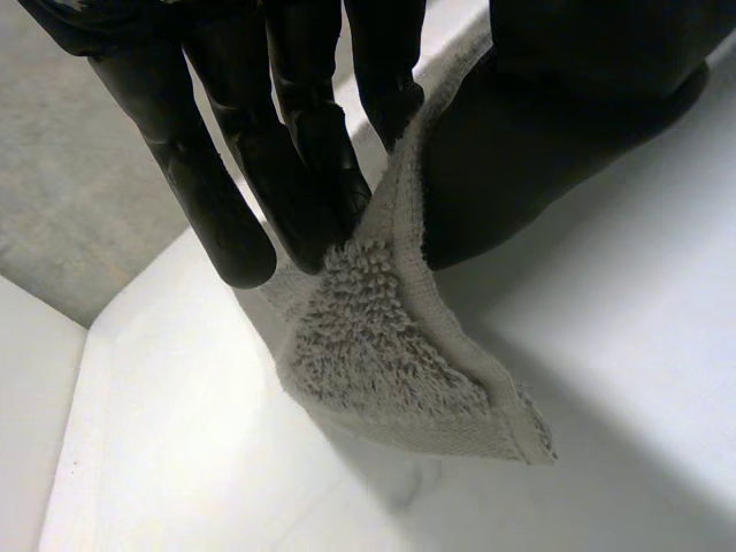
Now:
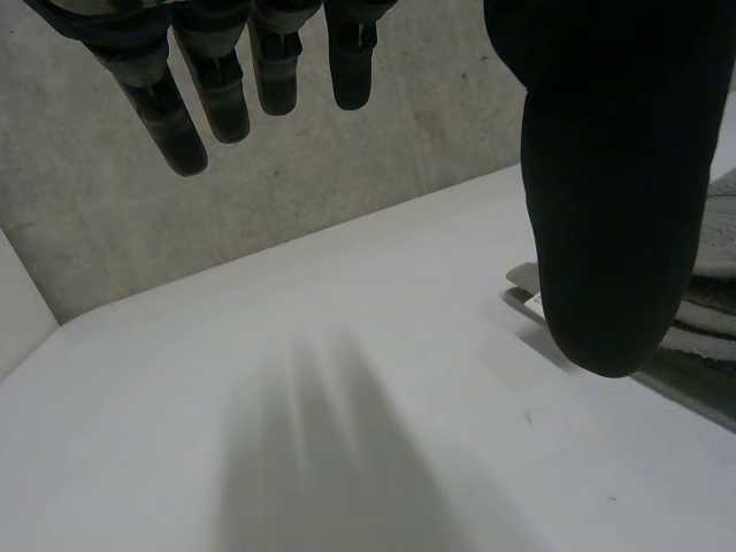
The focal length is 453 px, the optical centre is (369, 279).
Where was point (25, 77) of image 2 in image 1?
out of view
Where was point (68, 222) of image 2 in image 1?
[42, 230]
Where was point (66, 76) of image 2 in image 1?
out of view
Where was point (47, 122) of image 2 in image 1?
out of view
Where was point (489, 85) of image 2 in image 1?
out of view
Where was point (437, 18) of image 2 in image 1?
out of view
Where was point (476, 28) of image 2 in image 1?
out of view
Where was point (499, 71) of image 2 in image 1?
out of view
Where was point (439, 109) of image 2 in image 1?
out of view
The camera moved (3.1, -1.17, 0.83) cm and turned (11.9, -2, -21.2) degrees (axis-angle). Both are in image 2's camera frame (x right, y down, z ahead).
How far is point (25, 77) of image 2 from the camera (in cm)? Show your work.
Match in image 1: out of view, so can't triangulate
Depth by eye ≈ 54.6 cm
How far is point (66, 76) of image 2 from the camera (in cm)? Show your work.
Match in image 1: out of view, so can't triangulate
Depth by eye ≈ 55.5 cm
